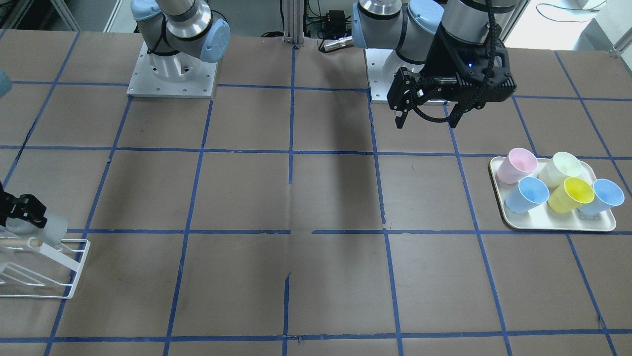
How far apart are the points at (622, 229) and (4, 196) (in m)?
1.371
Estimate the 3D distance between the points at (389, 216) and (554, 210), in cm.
43.9
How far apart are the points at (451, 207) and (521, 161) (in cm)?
23.6
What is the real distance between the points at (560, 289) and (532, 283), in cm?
6.7
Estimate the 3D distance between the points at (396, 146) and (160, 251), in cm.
68.2
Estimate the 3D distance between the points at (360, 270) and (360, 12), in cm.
67.4
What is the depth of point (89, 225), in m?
0.835
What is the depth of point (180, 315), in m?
0.745
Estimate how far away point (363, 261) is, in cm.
82.8
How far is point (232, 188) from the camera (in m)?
0.907
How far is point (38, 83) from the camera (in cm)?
104.9
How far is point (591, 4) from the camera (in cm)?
265.4
